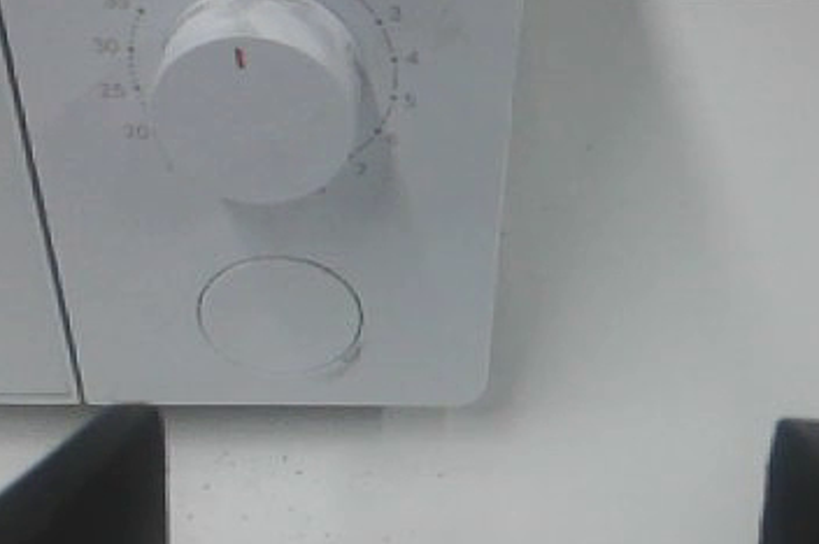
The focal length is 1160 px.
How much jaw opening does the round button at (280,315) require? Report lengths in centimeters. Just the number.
3.4
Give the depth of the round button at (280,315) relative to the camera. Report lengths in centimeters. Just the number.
24.5
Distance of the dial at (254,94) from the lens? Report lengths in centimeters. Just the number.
19.6
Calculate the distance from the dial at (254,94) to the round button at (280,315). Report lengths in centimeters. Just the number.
6.5
